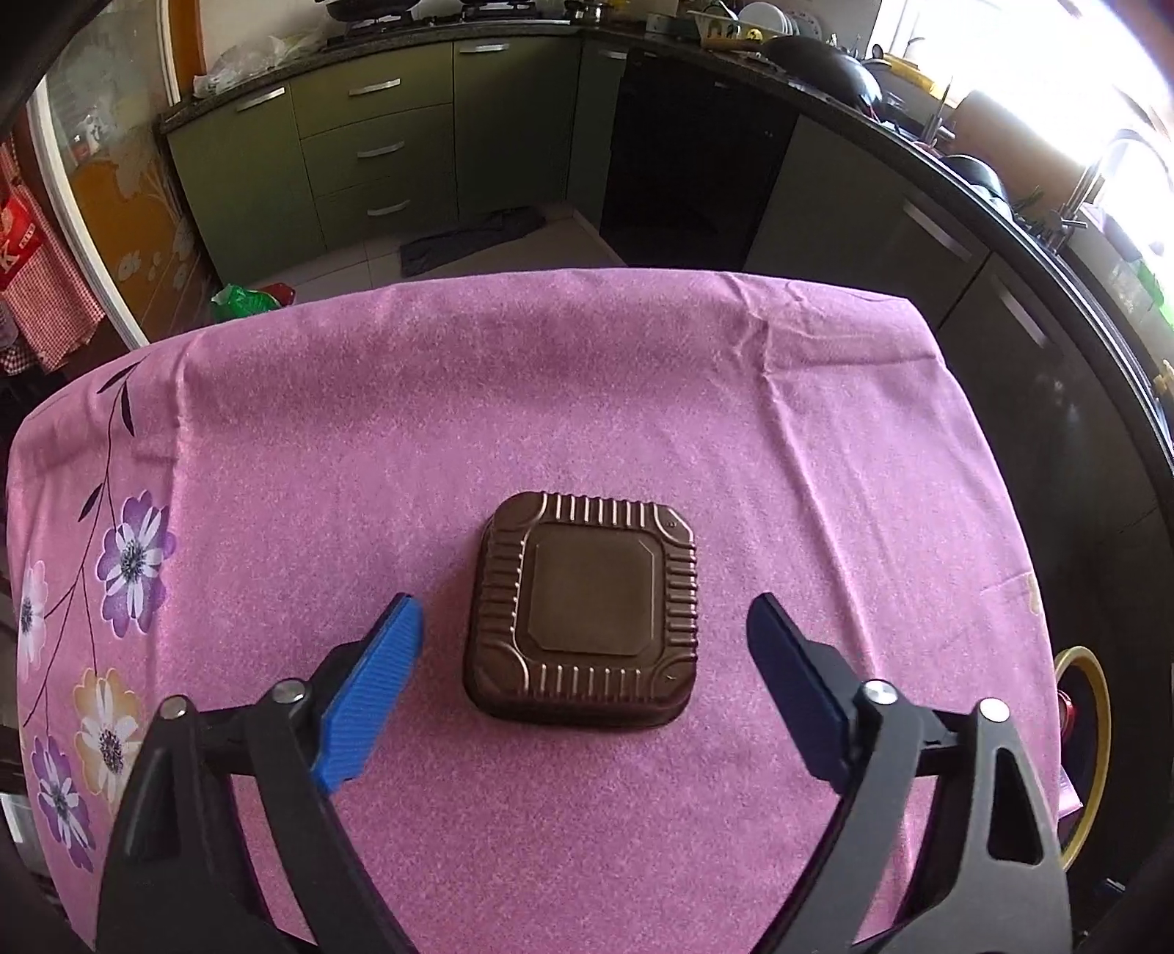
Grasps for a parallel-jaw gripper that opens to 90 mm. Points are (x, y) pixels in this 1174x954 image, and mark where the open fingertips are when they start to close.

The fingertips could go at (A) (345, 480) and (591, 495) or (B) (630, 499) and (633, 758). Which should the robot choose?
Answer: B

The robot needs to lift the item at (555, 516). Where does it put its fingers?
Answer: [[448, 611], [712, 624]]

